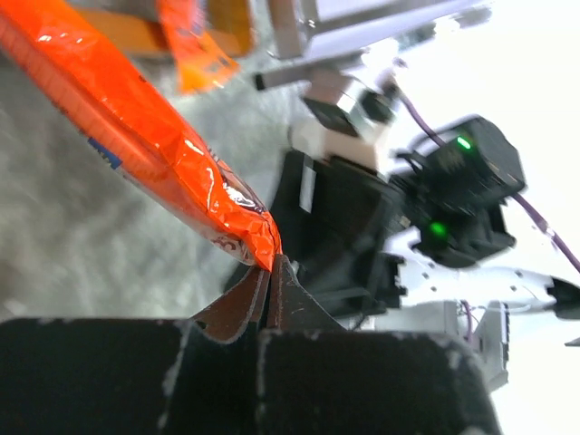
Relative to the camera, the point at (416,153) sits at a depth of 0.291 m.
Judging by eye, the point at (99,18) is 0.177 m from the camera.
Measured from the camera, the farther of the point at (548,58) and the point at (324,176) is the point at (548,58).
Measured from the camera, the point at (529,52) sits behind the point at (374,175) by 0.357 m.
Taking depth into account, the point at (416,153) and the point at (374,175) are 0.067 m apart.
The point at (529,52) and the point at (548,58) are 0.035 m apart.
